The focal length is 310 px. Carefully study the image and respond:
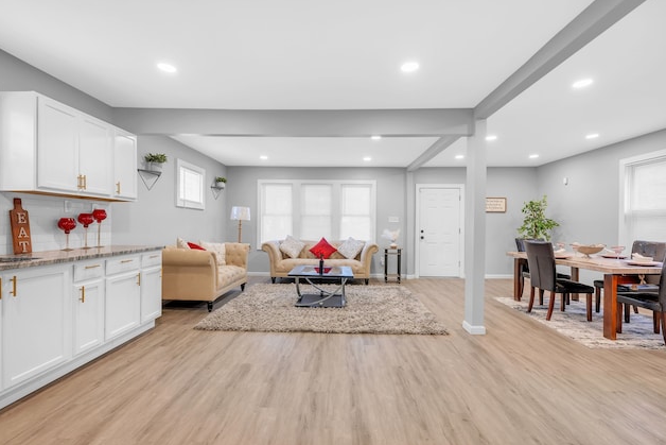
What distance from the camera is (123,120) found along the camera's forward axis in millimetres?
3664

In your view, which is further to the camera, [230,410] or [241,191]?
[241,191]

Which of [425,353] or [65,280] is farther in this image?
[425,353]

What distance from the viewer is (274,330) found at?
135 inches

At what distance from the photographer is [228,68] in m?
2.73

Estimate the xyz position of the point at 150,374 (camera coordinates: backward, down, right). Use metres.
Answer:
(-2.46, 1.21, -1.45)

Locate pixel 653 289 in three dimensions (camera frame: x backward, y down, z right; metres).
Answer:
(-3.57, 0.78, 3.75)

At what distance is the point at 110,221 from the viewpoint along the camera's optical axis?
3.67 m

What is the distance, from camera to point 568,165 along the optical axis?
6035 mm

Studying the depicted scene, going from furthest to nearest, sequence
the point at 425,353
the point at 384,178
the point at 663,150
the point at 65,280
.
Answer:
1. the point at 384,178
2. the point at 663,150
3. the point at 425,353
4. the point at 65,280

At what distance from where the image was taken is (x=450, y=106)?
138 inches

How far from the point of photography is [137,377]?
2408 millimetres

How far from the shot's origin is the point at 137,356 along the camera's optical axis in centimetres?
279

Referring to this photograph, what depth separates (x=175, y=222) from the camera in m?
5.04

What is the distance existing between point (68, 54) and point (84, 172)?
98 centimetres

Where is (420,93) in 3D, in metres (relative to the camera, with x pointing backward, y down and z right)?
(-3.16, -1.31, 0.90)

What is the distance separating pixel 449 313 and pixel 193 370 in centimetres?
319

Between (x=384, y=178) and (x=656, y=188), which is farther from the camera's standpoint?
(x=384, y=178)

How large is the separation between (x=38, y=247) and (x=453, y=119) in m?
4.35

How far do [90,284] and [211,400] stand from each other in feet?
4.77

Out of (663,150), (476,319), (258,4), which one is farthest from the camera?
(663,150)

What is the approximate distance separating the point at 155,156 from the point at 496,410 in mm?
4650

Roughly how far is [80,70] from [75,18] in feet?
2.96
